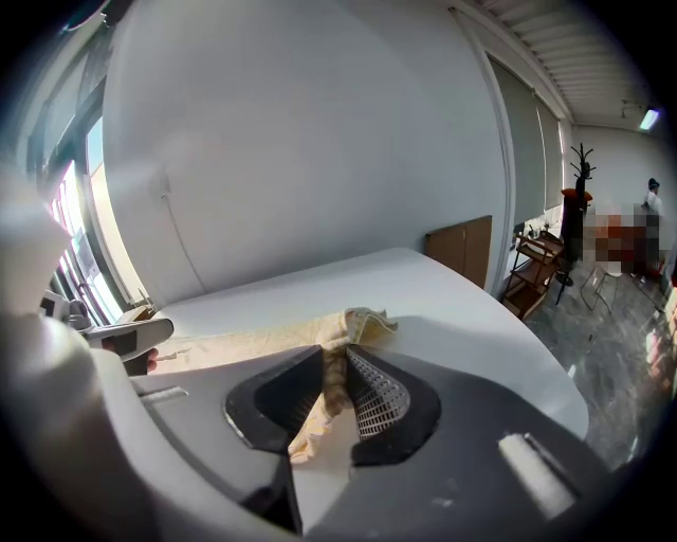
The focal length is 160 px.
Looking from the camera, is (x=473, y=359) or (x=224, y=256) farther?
(x=224, y=256)

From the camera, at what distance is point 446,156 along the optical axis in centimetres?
57.9

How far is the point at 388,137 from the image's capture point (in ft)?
1.69

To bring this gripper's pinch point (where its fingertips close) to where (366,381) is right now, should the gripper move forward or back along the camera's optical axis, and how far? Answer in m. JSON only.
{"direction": "back", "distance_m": 0.026}

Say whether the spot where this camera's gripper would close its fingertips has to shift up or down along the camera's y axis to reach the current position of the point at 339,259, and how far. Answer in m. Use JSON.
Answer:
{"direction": "up", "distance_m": 0.082}

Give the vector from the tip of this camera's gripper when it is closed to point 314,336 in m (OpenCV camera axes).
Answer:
(-0.035, 0.071, 0.164)

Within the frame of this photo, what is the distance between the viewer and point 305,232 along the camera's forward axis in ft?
1.97

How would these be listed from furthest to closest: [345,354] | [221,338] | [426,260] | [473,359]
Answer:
[426,260]
[221,338]
[473,359]
[345,354]

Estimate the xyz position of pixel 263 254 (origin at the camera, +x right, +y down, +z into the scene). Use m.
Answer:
(-0.294, -0.049, 0.600)

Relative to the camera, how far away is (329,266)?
0.54 meters

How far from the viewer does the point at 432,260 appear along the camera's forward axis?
0.40m

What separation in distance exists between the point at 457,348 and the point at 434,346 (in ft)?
0.11

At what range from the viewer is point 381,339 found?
214 millimetres

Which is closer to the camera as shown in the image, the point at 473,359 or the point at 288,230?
the point at 473,359

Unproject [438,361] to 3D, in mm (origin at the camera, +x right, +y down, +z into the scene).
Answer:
(132, 125, 171)

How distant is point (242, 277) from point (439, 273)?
0.70 m

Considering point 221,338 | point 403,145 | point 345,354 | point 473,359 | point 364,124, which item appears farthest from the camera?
point 403,145

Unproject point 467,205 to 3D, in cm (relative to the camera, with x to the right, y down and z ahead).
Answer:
(70.3, -33.2, 69.7)

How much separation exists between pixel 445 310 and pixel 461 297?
1.94 inches

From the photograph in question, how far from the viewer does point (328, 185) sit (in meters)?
0.55

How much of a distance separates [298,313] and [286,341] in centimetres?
7.8

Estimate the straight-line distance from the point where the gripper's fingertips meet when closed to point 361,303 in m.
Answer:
0.23

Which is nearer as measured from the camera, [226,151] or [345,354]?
[345,354]

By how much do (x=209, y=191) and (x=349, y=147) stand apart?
0.55 m

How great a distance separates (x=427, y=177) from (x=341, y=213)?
17.14 inches

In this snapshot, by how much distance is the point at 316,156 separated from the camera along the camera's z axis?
503 mm

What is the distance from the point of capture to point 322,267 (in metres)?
0.55
